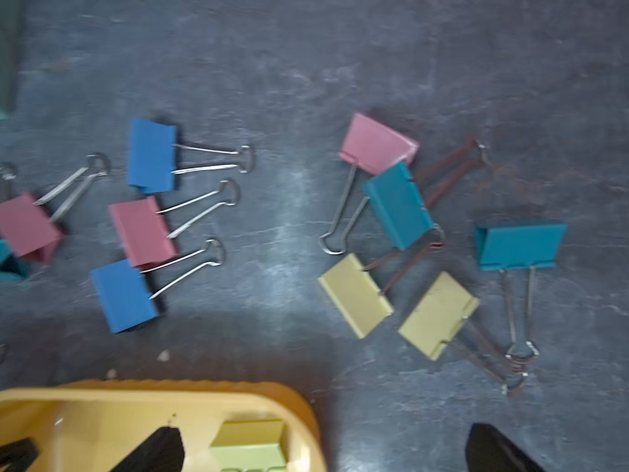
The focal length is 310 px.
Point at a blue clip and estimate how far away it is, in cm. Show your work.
Pixel: (394, 193)
Edge pixels: (382, 172), (416, 240)
Apparent span = sqrt((416 - 382)^2 + (240 - 172)^2) = 76 px
True span ≈ 5.2 cm
Depth = focal length * true span / apparent span = 310 * 5.2 / 76 = 21.2 cm
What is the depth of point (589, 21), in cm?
23.5
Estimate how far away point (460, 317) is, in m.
0.218
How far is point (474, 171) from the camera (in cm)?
23.9
